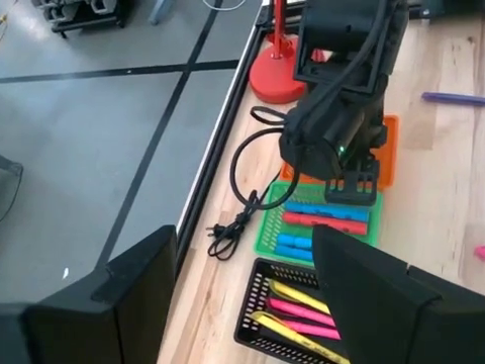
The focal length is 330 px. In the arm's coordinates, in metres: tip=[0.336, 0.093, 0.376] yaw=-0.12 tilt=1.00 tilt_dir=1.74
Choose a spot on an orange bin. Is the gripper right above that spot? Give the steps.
Orange bin: pixel (389, 155)
Going straight down, the gripper lands at: (355, 357)
Error right in the image ≈ 0.107 m
Error up in the image ≈ 0.251 m
Image right, in the arm's axes = (cos(yaw), sin(yaw)) = (cos(-0.12), sin(-0.12)) = (0.993, -0.120)
Image up, in the arm's axes = (-sin(yaw), cos(yaw)) = (0.120, 0.993)
Move = error right × image right + error up × image up = 0.107 × (0.993, -0.120) + 0.251 × (0.120, 0.993) = (0.136, 0.236) m
Target = tip + move = (0.336, 0.093) + (0.136, 0.236) = (0.472, 0.329) m
Distance to move = √(0.136² + 0.236²) = 0.272 m
Lined up (within 0.02 m)? 0.272 ≥ 0.02, so no
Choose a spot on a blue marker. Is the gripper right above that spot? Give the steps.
Blue marker: pixel (344, 212)
Going straight down, the gripper lands at: (355, 357)
Error right in the image ≈ 0.027 m, after correcting for the viewing angle (in raw pixels, the point is left of the landing spot)
Error up in the image ≈ 0.182 m
Image right, in the arm's axes = (cos(yaw), sin(yaw)) = (cos(-0.12), sin(-0.12)) = (0.993, -0.120)
Image up, in the arm's axes = (-sin(yaw), cos(yaw)) = (0.120, 0.993)
Move = error right × image right + error up × image up = 0.027 × (0.993, -0.120) + 0.182 × (0.120, 0.993) = (0.049, 0.177) m
Target = tip + move = (0.336, 0.093) + (0.049, 0.177) = (0.385, 0.270) m
Distance to move = √(0.049² + 0.177²) = 0.184 m
Lined up (within 0.02 m)? 0.184 ≥ 0.02, so no
